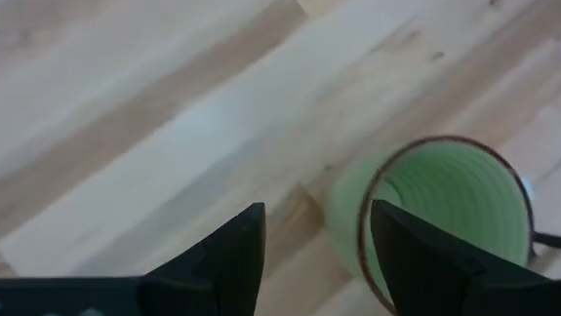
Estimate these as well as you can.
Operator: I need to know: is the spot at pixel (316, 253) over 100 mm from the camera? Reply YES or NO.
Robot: YES
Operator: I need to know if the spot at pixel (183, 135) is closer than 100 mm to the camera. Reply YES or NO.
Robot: NO
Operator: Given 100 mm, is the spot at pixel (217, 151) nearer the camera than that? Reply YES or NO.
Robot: NO
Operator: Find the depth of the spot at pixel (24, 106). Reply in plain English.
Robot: The distance from the camera to the spot at pixel (24, 106) is 215 mm.
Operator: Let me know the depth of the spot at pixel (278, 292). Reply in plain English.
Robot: As far as I can tell, the spot at pixel (278, 292) is 230 mm from the camera.
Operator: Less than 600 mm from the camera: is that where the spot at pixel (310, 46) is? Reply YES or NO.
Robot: YES
